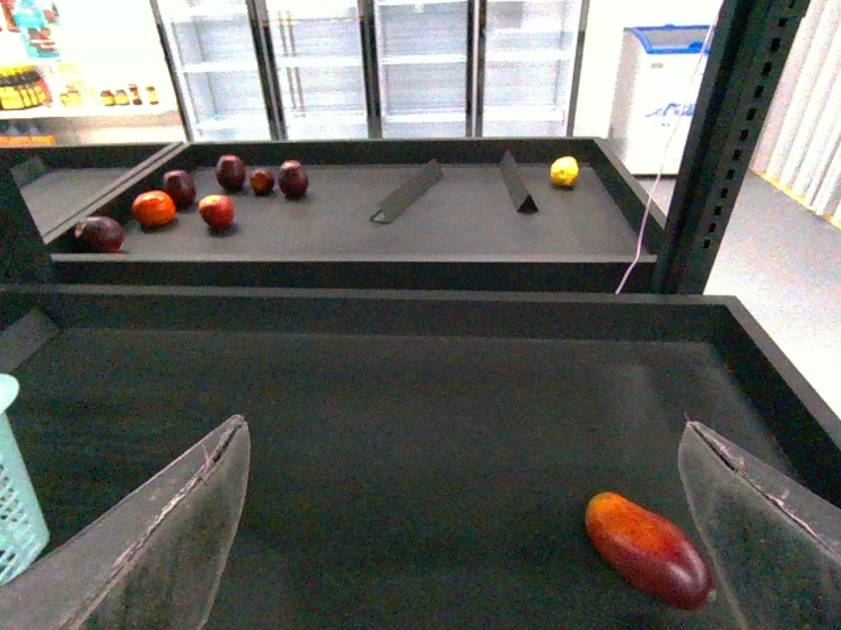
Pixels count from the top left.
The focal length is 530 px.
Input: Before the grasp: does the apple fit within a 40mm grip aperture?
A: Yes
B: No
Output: B
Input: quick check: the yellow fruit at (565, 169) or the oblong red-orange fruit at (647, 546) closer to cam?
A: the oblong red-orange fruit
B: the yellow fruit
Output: A
